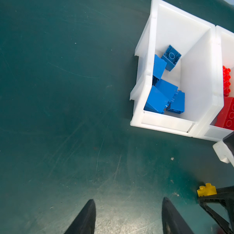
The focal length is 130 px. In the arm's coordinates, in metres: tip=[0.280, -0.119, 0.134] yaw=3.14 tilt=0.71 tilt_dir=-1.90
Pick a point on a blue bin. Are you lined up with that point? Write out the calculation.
Blue bin: at (166, 26)
Spot straight below the gripper: (106, 174)
Offset right in the picture ~ 0.090 m
Offset up in the picture ~ 0.230 m
Picture right, in the arm's axes = (cos(yaw), sin(yaw)) = (cos(3.14), sin(3.14)) = (-1.000, 0.002)
Picture up, in the arm's axes = (-sin(yaw), cos(yaw)) = (-0.002, -1.000)
Move = offset right * picture right + offset up * picture up = 0.090 * (-1.000, 0.002) + 0.230 * (-0.002, -1.000) = (-0.090, -0.230) m
Goal = tip + move = (0.280, -0.119) + (-0.090, -0.230) = (0.190, -0.349) m
Length of the move = sqrt((-0.090)**2 + (-0.230)**2) = 0.247 m
Lined up (within 0.02 m)? 0.247 >= 0.02, so no
